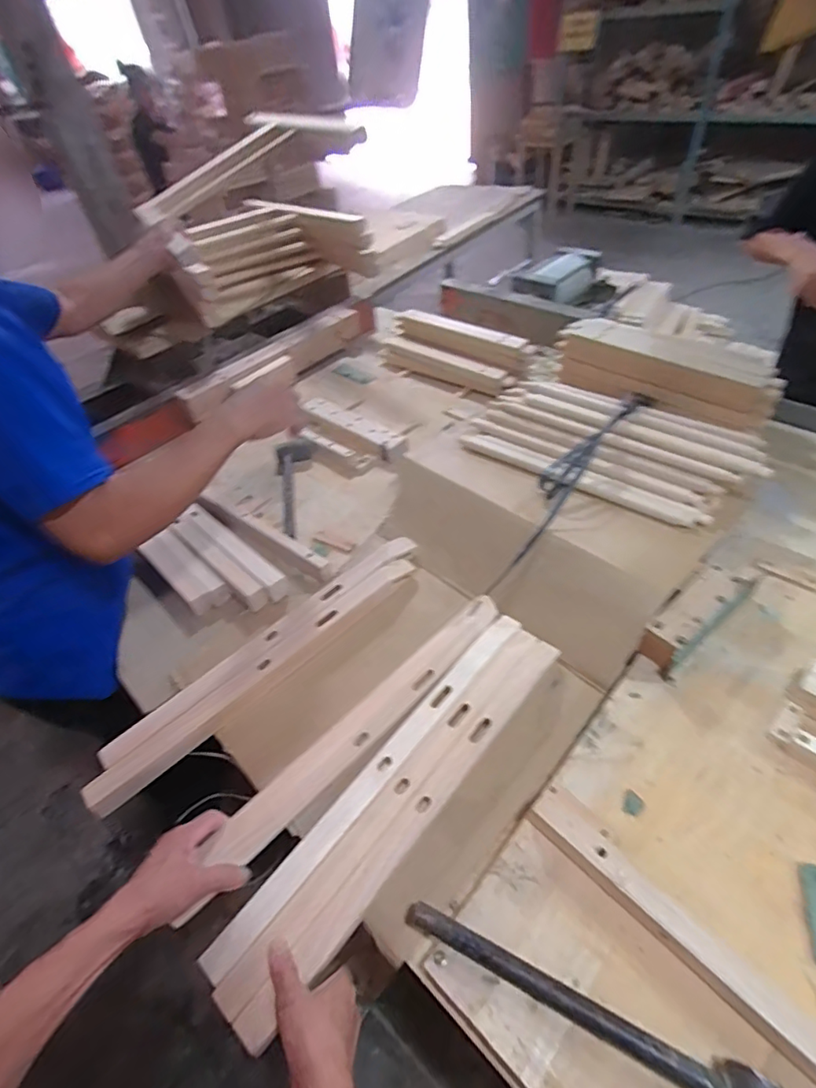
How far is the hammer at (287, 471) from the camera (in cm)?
108.5
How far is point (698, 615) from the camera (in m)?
0.711
